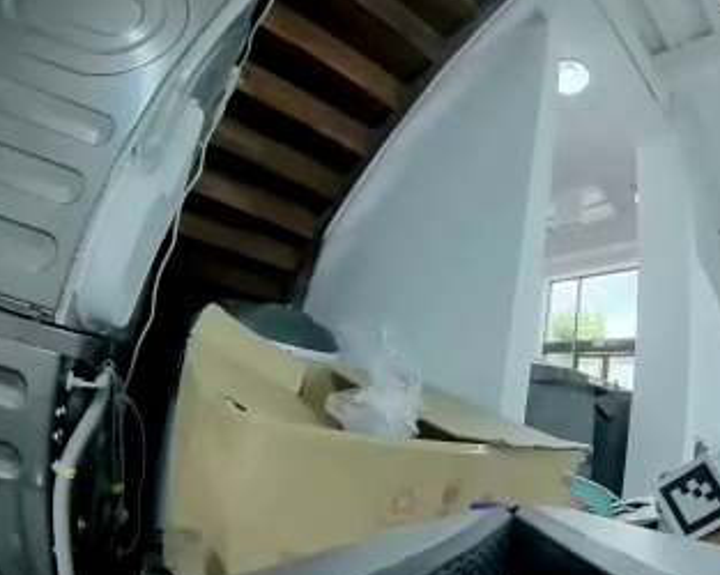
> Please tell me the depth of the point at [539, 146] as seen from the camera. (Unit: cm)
Maybe 93.2 centimeters.
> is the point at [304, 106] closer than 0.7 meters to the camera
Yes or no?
No
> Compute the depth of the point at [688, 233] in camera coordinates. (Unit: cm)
I'd say 107.8 centimeters.
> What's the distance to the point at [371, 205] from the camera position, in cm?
192.6 centimeters or so.
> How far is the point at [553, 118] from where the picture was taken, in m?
The point at [553, 118] sits about 0.997 meters away.
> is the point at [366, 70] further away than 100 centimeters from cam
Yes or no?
Yes
